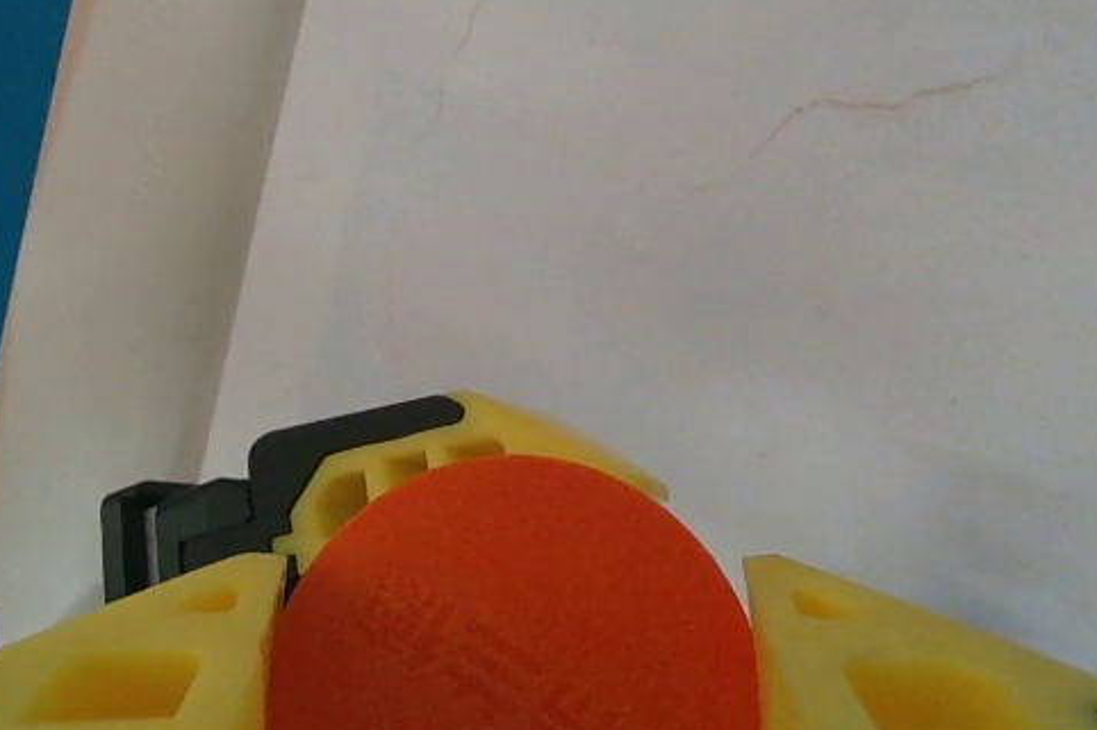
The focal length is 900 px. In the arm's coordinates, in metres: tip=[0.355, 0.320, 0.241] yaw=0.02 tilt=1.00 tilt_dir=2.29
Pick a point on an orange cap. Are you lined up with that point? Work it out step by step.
Orange cap: at (515, 649)
Where the gripper would land, going straight down: (520, 606)
Gap right in the picture ~ 0.008 m
Gap up in the picture ~ -0.002 m
Picture right, in the arm's axes = (cos(yaw), sin(yaw)) = (cos(0.02), sin(0.02)) = (1.000, 0.020)
Picture up, in the arm's axes = (-sin(yaw), cos(yaw)) = (-0.020, 1.000)
Move = gap right * picture right + gap up * picture up = 0.008 * (1.000, 0.020) + (-0.002) * (-0.020, 1.000) = (0.008, -0.002) m
New position = tip + move = (0.355, 0.320) + (0.008, -0.002) = (0.363, 0.318) m
Distance to move = sqrt(0.008**2 + (-0.002)**2) = 0.008 m
Lined up (within 0.02 m)? 0.008 < 0.02, so yes
